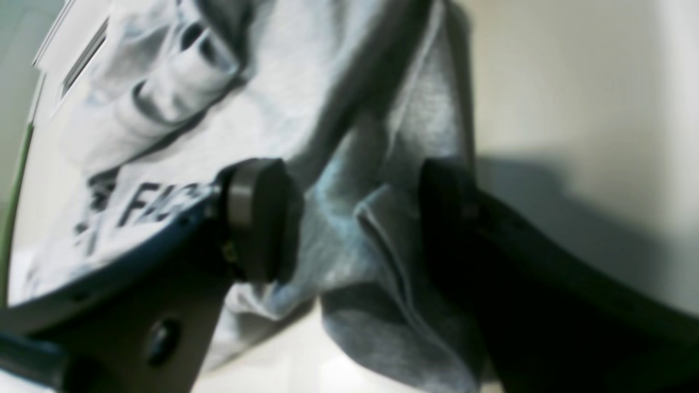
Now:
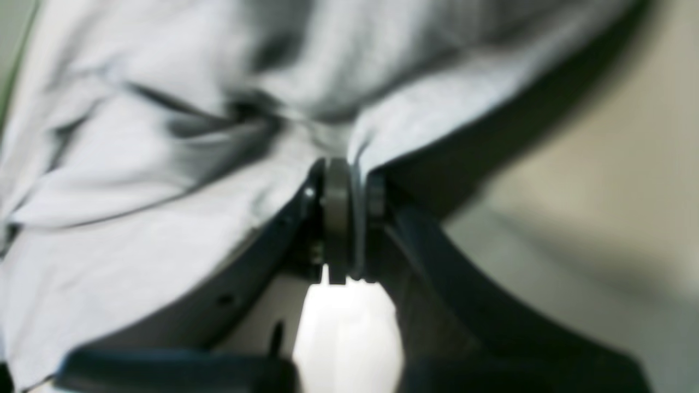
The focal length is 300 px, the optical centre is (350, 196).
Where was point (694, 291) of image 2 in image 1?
out of view
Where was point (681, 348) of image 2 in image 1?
out of view
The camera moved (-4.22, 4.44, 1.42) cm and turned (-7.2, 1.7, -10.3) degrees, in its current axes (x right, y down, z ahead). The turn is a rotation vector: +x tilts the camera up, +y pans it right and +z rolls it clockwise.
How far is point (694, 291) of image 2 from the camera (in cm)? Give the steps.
Same point in image 1: out of view, so can't triangulate
Depth by eye ≈ 8.2 cm
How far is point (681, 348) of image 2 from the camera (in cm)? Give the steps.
Same point in image 1: out of view, so can't triangulate
Depth by eye ≈ 8.1 cm
